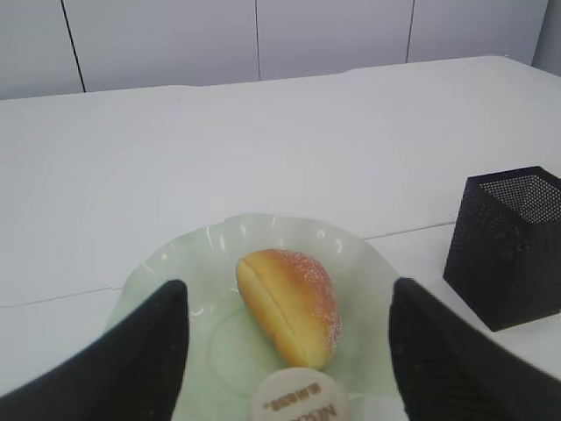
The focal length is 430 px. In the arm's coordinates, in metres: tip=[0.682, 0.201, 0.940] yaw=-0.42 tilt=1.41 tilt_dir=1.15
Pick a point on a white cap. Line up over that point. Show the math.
White cap: at (293, 394)
Spot straight below the gripper: (286, 380)
Error right in the picture ≈ 0.002 m
Error up in the picture ≈ -0.005 m
Picture right, in the arm's axes = (cos(yaw), sin(yaw)) = (cos(-0.42), sin(-0.42)) = (0.913, -0.408)
Picture up, in the arm's axes = (-sin(yaw), cos(yaw)) = (0.408, 0.913)
Move = error right × picture right + error up × picture up = 0.002 × (0.913, -0.408) + (-0.005) × (0.408, 0.913) = (0.000, -0.005) m
New position = tip + move = (0.682, 0.201) + (0.000, -0.005) = (0.682, 0.196) m
Distance to move = √(0.000² + (-0.005)²) = 0.005 m
Lined up before the move (within 0.02 m)? 0.005 < 0.02, so yes
